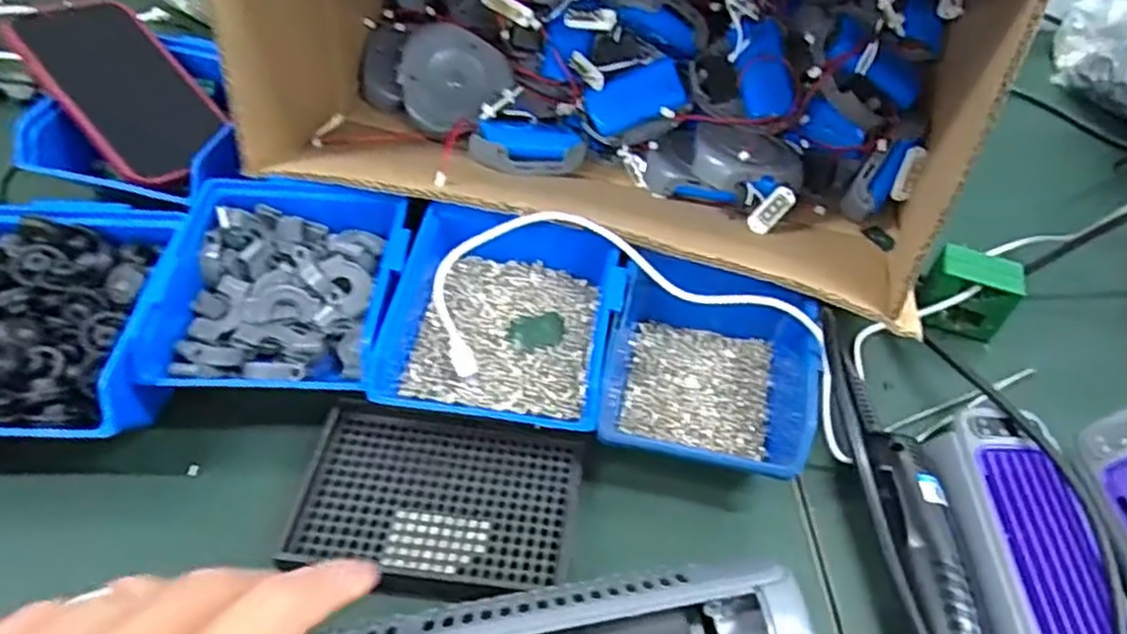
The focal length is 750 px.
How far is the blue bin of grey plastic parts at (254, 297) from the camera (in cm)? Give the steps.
Endpoints: (140, 380), (407, 202)
Actual size ~ 18.1 cm
Size in pixels = sqrt((407 - 140)**2 + (380 - 202)**2) = 321 px
Depth = focal length * actual size / size in pixels = 750 * 18.1 / 321 = 42.3 cm
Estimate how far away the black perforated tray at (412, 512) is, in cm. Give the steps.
Endpoints: (302, 484), (570, 528)
Actual size ~ 13.6 cm
Size in pixels = sqrt((570 - 302)**2 + (528 - 484)**2) = 272 px
Depth = focal length * actual size / size in pixels = 750 * 13.6 / 272 = 37.5 cm
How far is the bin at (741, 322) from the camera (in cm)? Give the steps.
Endpoints: (606, 344), (820, 387)
Actual size ~ 12.4 cm
Size in pixels = sqrt((820 - 606)**2 + (387 - 344)**2) = 218 px
Depth = focal length * actual size / size in pixels = 750 * 12.4 / 218 = 42.7 cm
